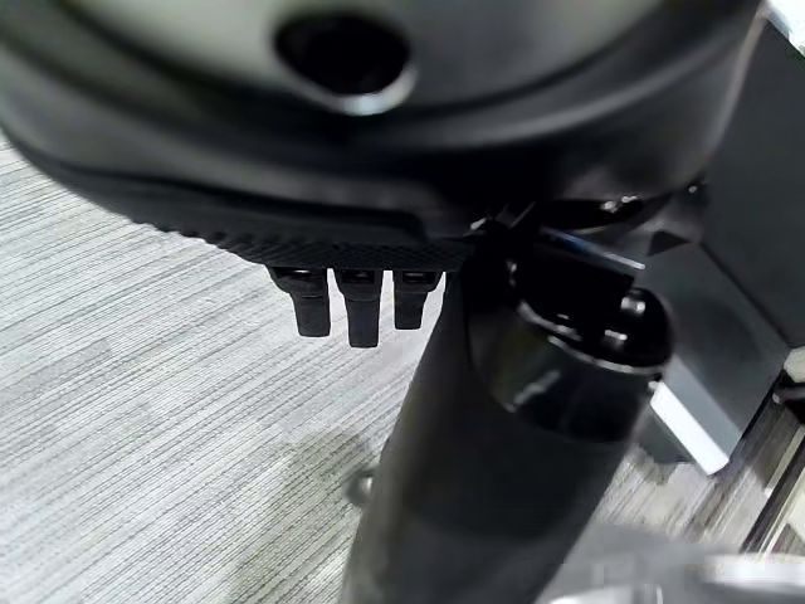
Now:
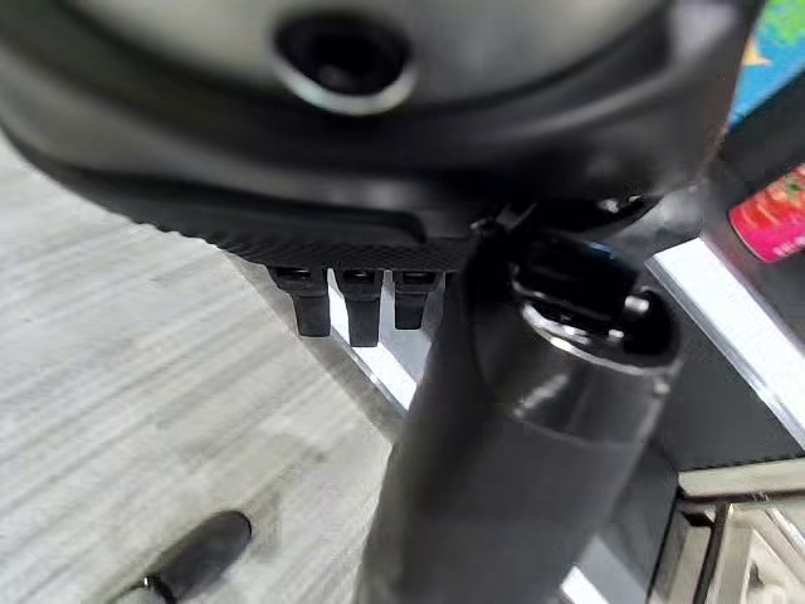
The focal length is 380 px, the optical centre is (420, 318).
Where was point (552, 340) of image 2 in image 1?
moved
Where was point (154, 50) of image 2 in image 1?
on the gripper
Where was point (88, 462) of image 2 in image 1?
[258, 293]
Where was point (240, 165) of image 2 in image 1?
on the gripper
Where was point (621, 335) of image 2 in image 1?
on the gripper
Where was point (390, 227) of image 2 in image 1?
on the gripper
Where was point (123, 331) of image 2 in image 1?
hidden
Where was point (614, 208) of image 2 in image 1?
on the gripper
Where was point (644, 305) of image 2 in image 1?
on the gripper
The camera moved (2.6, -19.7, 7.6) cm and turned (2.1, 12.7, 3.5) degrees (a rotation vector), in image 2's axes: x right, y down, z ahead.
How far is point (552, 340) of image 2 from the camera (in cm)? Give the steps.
Match in image 1: it moved, so can't triangulate
Depth by eye ≈ 5.8 cm
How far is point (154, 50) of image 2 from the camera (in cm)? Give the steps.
Match in image 1: it moves with the camera, so can't triangulate
Depth by eye ≈ 4.3 cm
